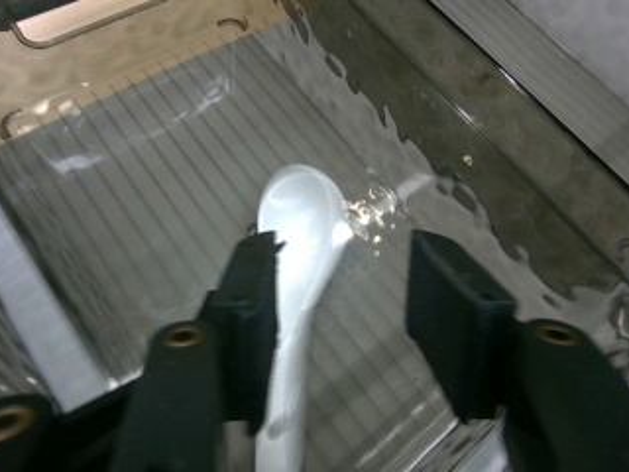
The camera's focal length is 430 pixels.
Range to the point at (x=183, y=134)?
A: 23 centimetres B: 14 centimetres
A

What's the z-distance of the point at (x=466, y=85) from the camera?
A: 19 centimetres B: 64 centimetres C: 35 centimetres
A

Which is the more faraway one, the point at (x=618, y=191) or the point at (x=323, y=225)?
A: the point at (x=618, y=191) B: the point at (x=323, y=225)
B

